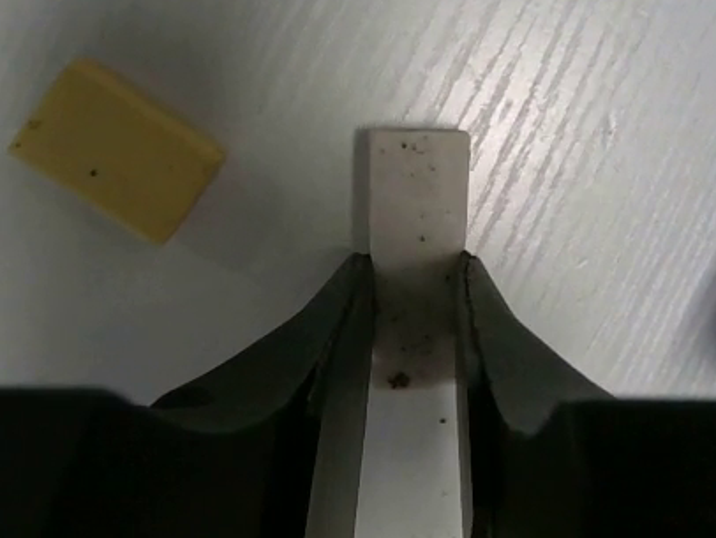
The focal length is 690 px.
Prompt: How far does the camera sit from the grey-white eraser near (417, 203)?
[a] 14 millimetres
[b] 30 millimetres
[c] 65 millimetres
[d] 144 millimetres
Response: d

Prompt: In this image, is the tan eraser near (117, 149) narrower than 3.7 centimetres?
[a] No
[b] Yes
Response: b

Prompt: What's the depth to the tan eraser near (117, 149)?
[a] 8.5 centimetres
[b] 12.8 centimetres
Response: b

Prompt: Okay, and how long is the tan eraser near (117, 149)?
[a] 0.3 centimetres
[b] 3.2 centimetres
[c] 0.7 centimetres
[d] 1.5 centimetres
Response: b

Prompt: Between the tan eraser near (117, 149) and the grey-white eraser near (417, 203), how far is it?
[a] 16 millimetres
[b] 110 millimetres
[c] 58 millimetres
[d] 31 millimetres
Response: c

